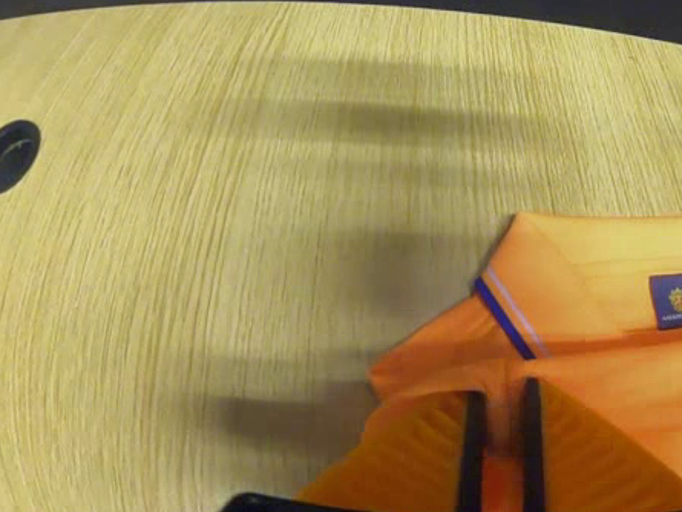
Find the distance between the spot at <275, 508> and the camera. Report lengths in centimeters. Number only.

8.2

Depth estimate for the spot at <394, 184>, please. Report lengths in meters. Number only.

0.229

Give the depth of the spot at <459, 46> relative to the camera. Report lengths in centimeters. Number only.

26.7

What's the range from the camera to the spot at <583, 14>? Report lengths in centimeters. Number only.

25.3

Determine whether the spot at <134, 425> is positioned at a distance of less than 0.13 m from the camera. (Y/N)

N.

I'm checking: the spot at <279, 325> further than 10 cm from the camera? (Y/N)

Y.

